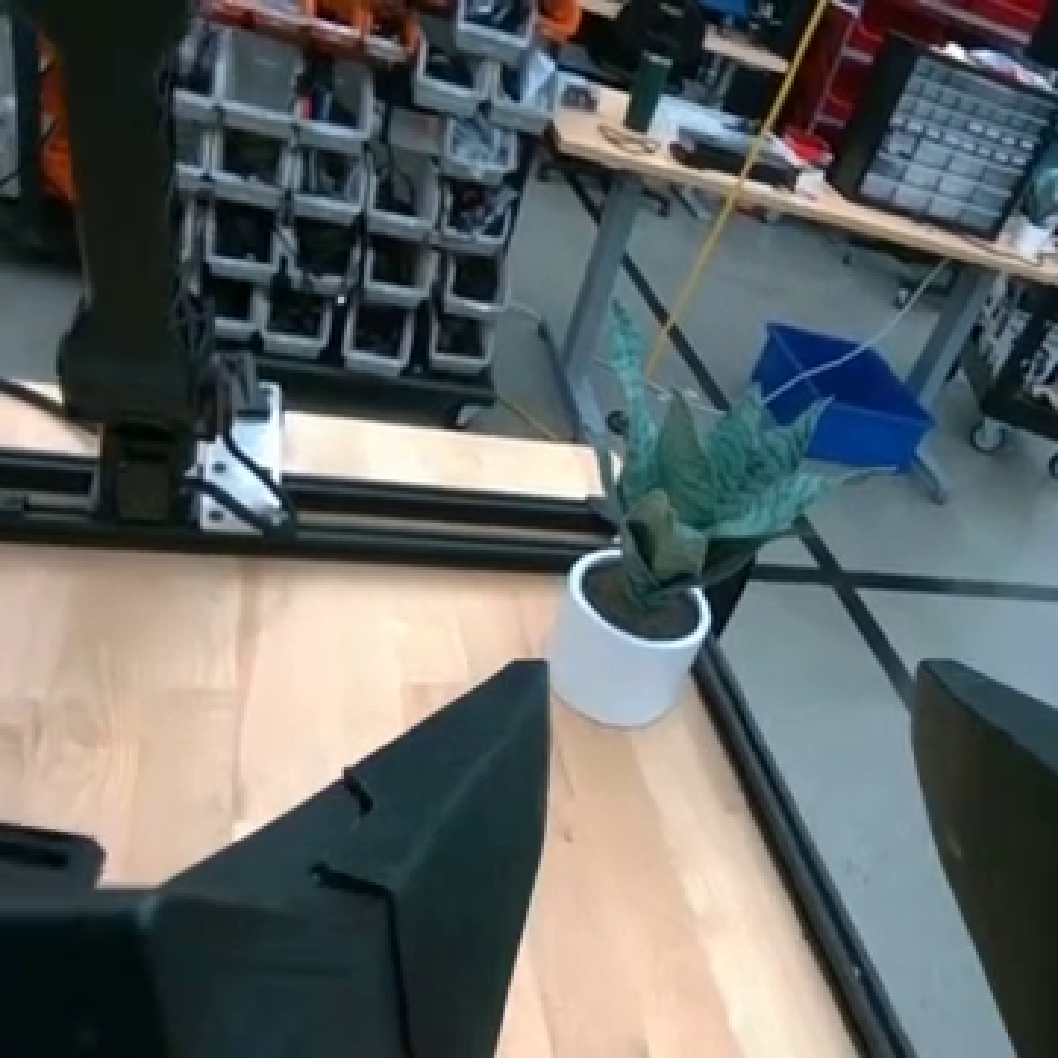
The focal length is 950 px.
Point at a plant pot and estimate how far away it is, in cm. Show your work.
Location: (621, 674)
Edge pixels: (560, 614), (688, 672)
Size in the image = √((688 - 560)² + (672 - 614)²) = 141 px
True size ≈ 8.9 cm
Distance = focal length × true size / size in the image = 950 × 8.9 / 141 = 60.0 cm
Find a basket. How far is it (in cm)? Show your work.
Location: (877, 424)
Edge pixels: (754, 379), (934, 424)
Size in the image = √((934 - 754)² + (424 - 379)²) = 186 px
True size ≈ 59.2 cm
Distance = focal length × true size / size in the image = 950 × 59.2 / 186 = 302.4 cm
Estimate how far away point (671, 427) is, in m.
0.514
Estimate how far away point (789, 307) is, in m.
3.934
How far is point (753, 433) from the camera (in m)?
0.572
